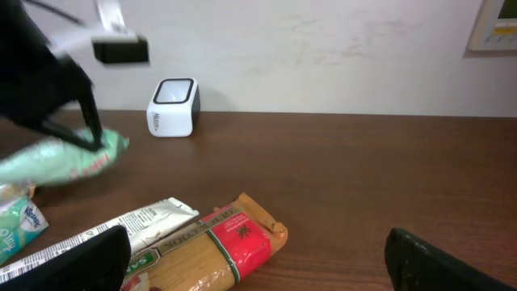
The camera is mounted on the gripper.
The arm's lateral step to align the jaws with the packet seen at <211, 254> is 43 millimetres left.
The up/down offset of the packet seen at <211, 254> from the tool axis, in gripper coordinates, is 125 millimetres down.
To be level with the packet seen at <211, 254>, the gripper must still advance 109 millimetres.
